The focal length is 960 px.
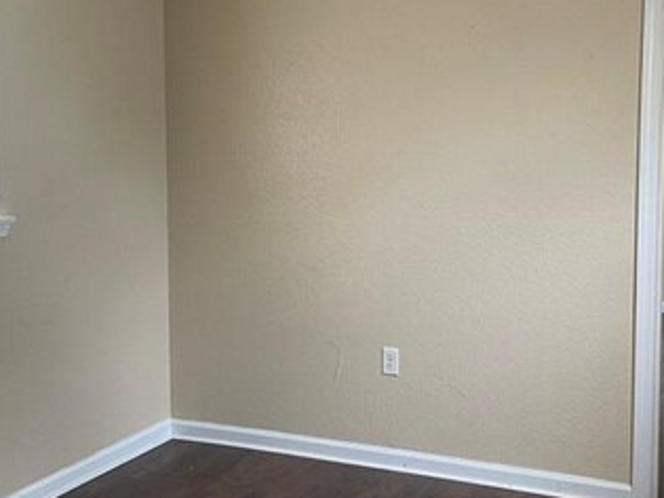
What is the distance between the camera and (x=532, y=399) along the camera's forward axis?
378cm

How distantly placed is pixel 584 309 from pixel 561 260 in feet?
0.66

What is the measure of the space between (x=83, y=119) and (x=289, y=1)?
100cm

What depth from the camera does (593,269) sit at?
3624 millimetres

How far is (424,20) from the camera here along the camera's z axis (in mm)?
3798

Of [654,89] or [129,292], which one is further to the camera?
[129,292]

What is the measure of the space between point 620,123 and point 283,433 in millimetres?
1943

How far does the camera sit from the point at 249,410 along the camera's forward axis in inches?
171

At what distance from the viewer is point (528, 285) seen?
3.74m

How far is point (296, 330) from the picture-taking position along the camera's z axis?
420cm

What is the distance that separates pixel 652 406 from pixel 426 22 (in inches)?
66.4

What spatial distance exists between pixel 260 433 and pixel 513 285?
1.35 metres

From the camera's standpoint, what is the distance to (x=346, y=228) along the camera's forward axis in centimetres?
405

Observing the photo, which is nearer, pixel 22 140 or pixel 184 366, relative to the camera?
pixel 22 140

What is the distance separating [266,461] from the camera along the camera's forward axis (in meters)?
4.18

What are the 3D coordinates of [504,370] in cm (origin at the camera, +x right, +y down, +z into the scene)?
(68, 48, 382)

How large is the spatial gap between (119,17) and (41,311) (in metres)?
1.28

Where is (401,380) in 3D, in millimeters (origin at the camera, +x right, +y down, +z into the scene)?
(286, 548, 4017)

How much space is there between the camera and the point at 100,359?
399 centimetres

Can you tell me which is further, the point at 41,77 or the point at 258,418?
the point at 258,418

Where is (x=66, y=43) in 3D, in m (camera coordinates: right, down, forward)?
(-1.04, -0.81, 3.71)
